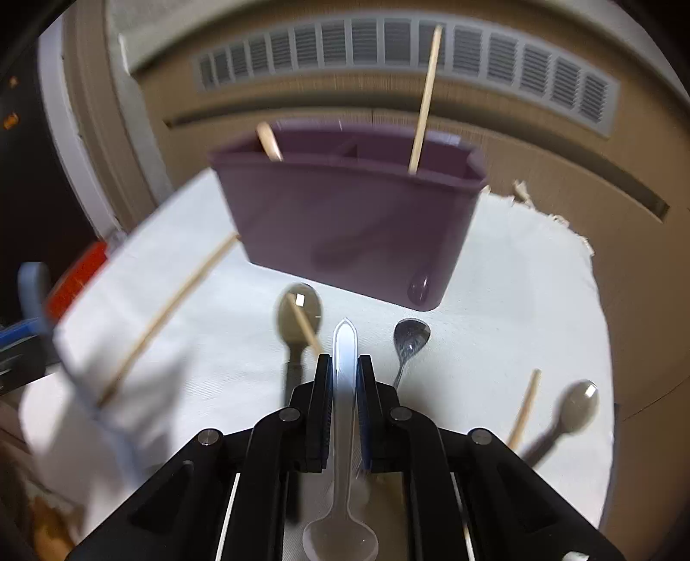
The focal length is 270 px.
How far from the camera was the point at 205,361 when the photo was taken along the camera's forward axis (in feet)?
0.570

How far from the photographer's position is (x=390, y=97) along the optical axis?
245mm

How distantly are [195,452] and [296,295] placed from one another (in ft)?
0.494

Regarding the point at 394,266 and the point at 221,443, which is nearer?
the point at 221,443

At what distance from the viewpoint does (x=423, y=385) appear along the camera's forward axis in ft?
0.515

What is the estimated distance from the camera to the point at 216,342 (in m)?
0.184

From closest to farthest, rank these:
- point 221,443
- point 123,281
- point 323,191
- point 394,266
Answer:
point 221,443, point 323,191, point 394,266, point 123,281

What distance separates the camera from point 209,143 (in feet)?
1.264

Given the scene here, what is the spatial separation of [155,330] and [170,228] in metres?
0.164

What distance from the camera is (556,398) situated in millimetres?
136

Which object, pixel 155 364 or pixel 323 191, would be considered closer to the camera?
pixel 323 191

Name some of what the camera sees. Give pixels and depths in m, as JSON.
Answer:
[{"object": "purple utensil caddy", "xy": [345, 233], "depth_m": 0.164}, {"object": "large metal spoon", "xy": [289, 325], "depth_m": 0.184}, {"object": "white plastic spoon", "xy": [344, 354], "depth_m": 0.119}, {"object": "chopstick", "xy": [524, 406], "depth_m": 0.138}, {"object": "small dark spoon", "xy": [410, 337], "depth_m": 0.177}]

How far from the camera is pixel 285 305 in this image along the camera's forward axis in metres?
0.192

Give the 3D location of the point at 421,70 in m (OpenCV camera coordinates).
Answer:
(0.084, -0.240, 0.202)

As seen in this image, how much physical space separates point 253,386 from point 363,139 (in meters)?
0.198

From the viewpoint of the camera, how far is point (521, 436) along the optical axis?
4.93 inches

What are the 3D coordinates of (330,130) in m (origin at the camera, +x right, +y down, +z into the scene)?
(-0.011, -0.131, 0.186)

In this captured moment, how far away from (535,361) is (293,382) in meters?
0.177
